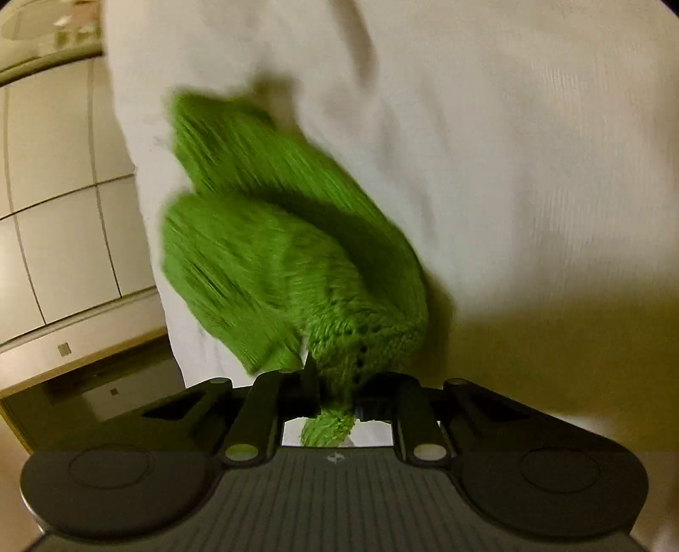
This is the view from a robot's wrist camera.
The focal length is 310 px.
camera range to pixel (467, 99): 3.7 inches.
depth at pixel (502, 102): 3.3 inches.
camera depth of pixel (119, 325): 68.9 inches.
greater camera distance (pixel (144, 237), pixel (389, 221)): Pixel (144, 237).
